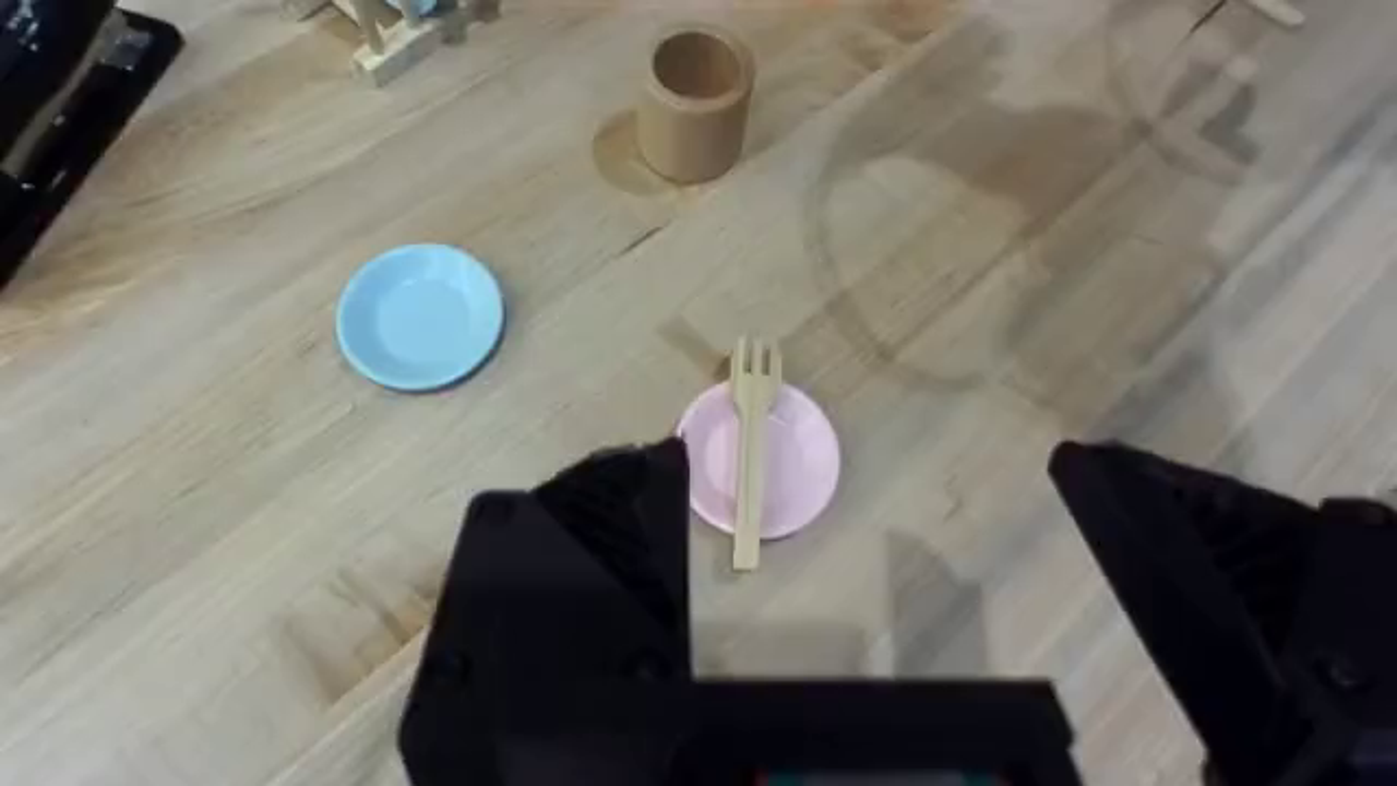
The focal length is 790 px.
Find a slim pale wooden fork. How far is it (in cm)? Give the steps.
Pixel: (749, 446)
Edge pixels: (755, 339), (755, 566)
Span in pixels = 566 - 339 = 227 px
True span ≈ 11.0 cm
Depth = focal length × true span / span in pixels = 790 × 11.0 / 227 = 38.3 cm
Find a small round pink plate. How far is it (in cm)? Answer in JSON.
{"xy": [797, 472], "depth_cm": 37.7}
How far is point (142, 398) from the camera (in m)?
0.37
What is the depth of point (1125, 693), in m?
0.36
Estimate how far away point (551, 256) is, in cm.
41.7
